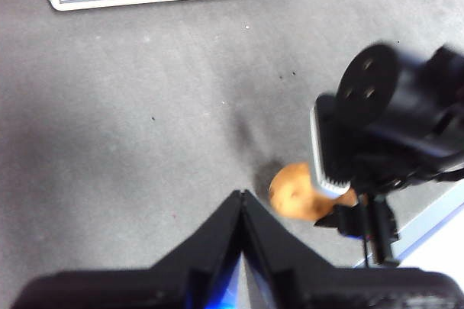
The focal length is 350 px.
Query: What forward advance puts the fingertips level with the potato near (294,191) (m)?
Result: 0.212 m in the pointing direction.
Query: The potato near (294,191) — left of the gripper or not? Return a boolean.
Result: false
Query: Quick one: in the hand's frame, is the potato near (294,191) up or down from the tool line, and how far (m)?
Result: It's 0.113 m down.
